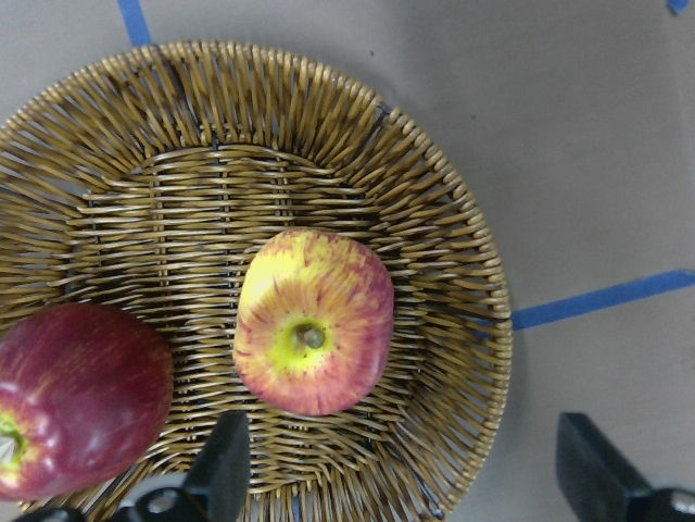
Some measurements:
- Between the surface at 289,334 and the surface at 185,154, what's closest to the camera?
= surface at 289,334
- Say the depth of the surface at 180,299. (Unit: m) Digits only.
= 0.253
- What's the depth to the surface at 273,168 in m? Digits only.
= 0.242
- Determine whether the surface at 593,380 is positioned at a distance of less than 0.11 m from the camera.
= nope
